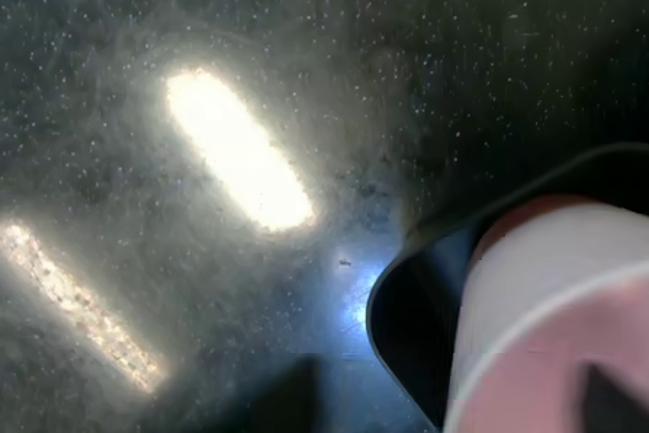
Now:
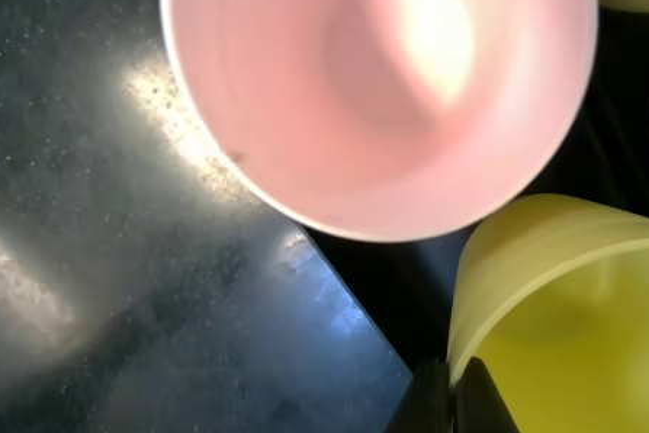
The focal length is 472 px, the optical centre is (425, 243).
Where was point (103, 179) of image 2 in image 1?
[250, 379]
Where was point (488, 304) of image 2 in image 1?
moved
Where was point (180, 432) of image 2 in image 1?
out of view
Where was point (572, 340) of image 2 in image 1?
out of view
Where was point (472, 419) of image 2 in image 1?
on the gripper
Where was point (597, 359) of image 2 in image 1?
out of view
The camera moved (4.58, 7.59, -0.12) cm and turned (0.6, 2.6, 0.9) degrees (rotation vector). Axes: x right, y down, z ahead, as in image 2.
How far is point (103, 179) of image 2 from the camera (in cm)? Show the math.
Same point in image 1: (250, 379)
Lens distortion: small
Corrected for the turn = (250, 379) rotated by (-0.6, -2.6, -0.9) degrees = (227, 390)
Disparity in y = 390 - 179 = 211 px
Pixels from centre = 390 - 243 = 147 px
Depth = (focal length · move down - pixels from centre · move ahead) / disparity = (472 · 7.59 - 147 · (-0.12)) / 211 = (3582.48 - (-17.64)) / 211 = 3600.12 / 211 = 17.1 cm
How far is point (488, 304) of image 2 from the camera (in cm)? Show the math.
Same point in image 1: it moved, so can't triangulate
Depth by eye ≈ 9.3 cm
